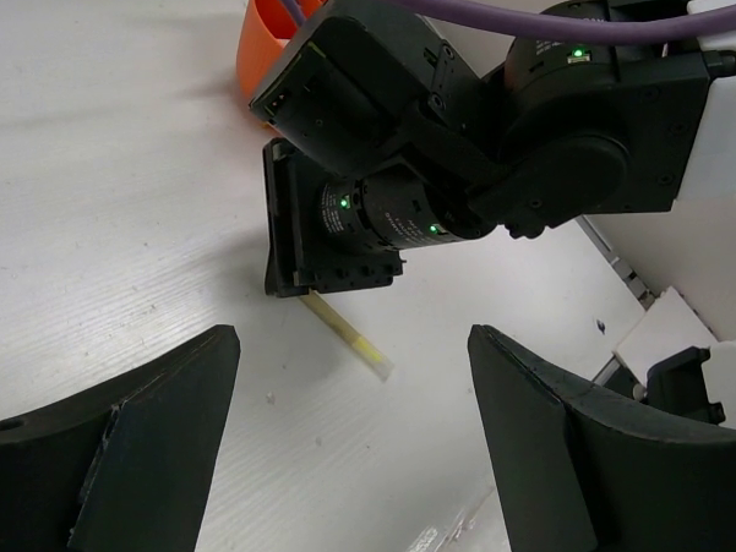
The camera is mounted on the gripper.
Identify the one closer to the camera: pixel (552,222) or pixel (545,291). Pixel (552,222)
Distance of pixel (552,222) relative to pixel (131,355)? Around 0.275 meters
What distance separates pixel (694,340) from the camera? Around 0.600 meters
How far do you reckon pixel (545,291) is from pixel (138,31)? Around 0.490 meters
